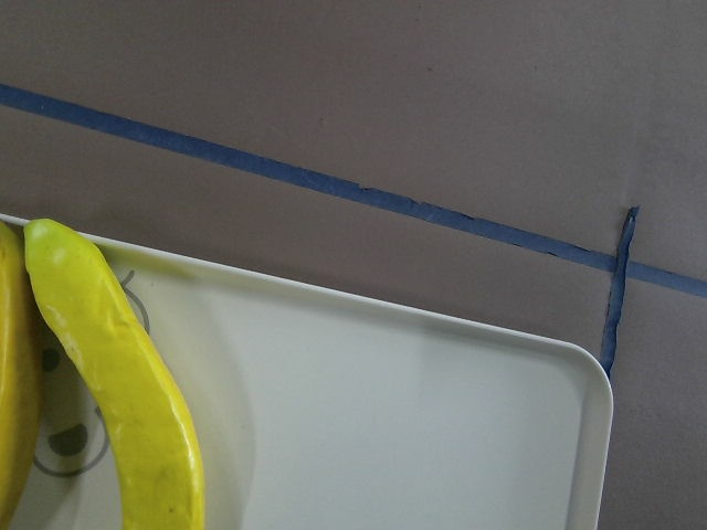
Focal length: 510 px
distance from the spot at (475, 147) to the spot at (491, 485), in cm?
About 18.9 centimetres.
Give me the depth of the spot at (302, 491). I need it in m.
Around 0.258 metres.
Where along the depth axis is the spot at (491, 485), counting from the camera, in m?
About 0.280 metres.
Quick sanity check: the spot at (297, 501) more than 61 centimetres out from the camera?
no
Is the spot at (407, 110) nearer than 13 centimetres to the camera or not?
no
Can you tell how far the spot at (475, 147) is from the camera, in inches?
About 11.7 inches.
